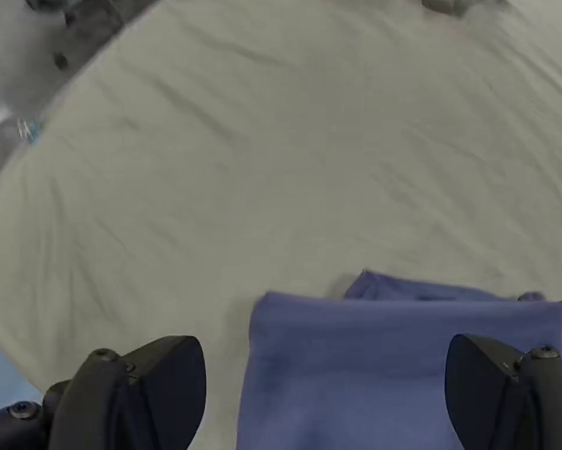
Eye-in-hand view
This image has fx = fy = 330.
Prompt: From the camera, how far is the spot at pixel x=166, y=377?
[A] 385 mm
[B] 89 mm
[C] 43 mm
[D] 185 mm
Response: [B] 89 mm

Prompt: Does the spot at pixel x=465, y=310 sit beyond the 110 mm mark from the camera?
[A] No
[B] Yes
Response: [B] Yes

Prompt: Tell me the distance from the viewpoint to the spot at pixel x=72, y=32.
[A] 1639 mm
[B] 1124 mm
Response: [B] 1124 mm

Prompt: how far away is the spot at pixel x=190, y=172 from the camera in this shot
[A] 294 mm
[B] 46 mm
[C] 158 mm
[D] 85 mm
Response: [A] 294 mm

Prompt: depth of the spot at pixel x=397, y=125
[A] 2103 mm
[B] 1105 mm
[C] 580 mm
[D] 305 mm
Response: [D] 305 mm

